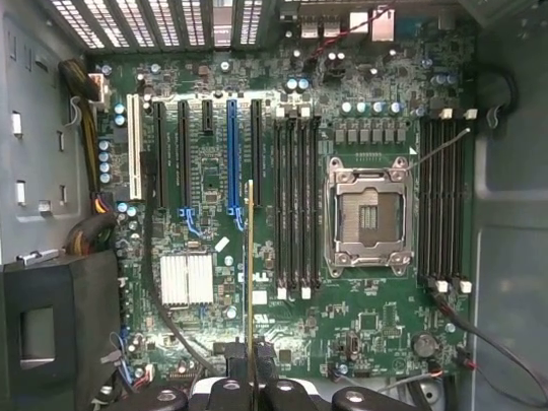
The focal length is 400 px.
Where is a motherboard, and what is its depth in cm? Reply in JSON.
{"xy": [317, 142], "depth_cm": 33.9}
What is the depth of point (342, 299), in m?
0.352
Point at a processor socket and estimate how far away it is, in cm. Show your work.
Pixel: (368, 201)
Endpoints: (368, 168), (368, 266)
Apparent size = 266 - 168 = 98 px
Physical size: about 8.3 cm
Depth = focal length * physical size / apparent size = 400 * 8.3 / 98 = 33.9 cm
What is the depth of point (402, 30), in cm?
32.8
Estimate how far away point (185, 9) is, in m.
0.264
